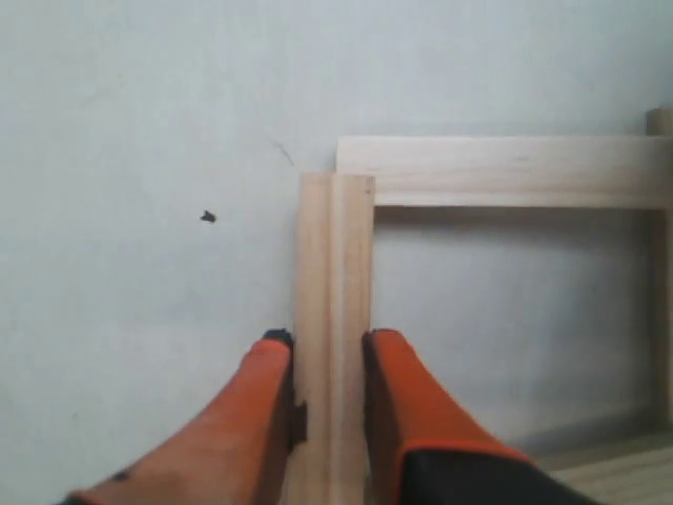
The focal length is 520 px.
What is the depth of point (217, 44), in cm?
13.6
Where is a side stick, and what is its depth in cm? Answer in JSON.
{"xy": [334, 242], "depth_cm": 11.1}
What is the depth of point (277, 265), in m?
0.14
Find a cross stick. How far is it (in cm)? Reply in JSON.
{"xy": [506, 172], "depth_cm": 12.4}
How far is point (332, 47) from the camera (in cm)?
13.6
